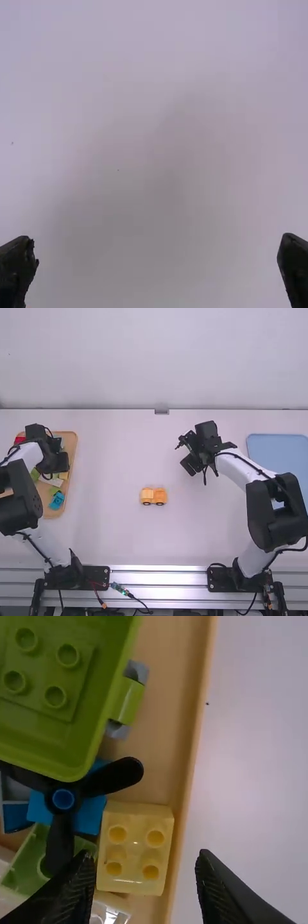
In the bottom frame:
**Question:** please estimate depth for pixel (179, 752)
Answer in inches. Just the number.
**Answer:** 5.0

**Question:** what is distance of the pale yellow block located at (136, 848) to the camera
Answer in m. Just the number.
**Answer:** 0.114

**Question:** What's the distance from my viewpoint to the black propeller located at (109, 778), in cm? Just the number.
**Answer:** 9.8

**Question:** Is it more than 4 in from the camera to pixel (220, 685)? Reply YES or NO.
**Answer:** YES

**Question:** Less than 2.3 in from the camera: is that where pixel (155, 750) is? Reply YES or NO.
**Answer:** NO

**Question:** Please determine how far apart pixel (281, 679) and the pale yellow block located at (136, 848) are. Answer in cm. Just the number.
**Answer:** 10.7

